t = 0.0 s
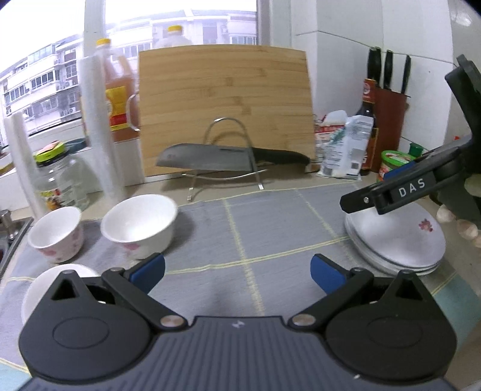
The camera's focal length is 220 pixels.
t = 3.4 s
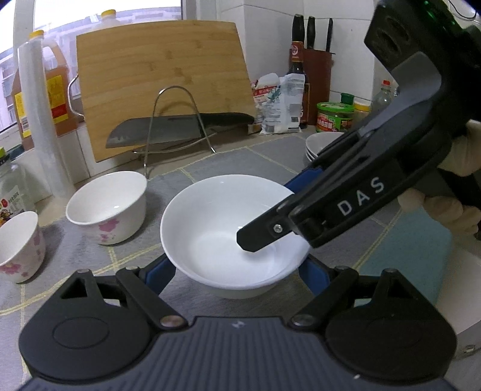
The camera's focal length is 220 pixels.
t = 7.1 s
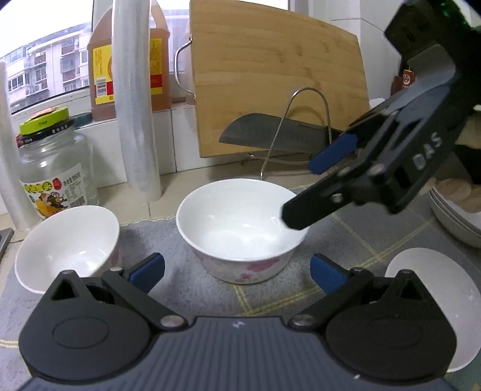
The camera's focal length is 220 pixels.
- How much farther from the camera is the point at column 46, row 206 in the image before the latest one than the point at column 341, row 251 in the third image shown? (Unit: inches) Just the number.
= 3.9
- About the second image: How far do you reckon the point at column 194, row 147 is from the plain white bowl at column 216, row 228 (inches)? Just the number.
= 13.0
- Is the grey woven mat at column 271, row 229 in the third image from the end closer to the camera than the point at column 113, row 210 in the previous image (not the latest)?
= no
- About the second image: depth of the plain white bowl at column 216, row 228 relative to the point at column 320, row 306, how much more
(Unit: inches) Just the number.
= 5.0
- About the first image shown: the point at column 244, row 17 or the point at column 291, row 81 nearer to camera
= point at column 291, row 81
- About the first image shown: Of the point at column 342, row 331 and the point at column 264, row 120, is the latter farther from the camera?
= yes
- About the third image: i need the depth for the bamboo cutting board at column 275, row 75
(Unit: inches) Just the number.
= 11.4
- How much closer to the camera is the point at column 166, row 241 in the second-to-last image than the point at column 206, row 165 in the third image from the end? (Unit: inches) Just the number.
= 10.5
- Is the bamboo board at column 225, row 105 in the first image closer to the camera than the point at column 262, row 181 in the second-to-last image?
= no
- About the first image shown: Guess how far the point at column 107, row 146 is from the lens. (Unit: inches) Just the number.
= 14.0
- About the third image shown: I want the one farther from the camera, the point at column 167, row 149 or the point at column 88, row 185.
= point at column 167, row 149
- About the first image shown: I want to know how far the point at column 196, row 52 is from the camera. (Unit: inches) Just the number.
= 14.0
